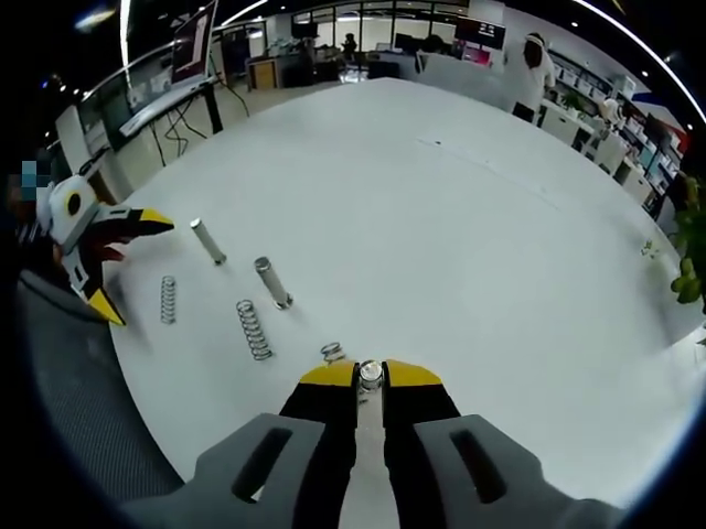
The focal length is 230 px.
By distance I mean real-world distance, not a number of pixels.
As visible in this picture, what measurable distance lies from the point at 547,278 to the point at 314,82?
15.243 ft

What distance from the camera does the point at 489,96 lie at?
720mm

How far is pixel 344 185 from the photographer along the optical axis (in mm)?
294

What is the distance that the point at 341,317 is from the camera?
187mm

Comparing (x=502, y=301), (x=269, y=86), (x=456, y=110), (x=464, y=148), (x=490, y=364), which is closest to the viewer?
(x=490, y=364)

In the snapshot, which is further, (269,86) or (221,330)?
(269,86)

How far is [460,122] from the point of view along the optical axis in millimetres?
481

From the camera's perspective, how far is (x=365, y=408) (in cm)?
14.3

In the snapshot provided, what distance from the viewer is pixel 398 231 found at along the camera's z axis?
244mm

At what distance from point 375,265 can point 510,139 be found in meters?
0.55

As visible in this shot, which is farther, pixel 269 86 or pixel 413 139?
pixel 269 86

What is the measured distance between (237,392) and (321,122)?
0.50 metres

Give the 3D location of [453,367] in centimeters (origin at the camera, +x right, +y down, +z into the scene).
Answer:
(7.2, 8.2, 15.9)

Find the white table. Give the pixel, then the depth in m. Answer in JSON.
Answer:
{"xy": [463, 220], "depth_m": 0.257}

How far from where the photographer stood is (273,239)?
9.35 inches

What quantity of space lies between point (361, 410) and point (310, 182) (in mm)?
274

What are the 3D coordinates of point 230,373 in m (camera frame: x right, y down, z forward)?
(-0.107, 0.091, 0.153)

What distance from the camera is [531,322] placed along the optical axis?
17.8cm
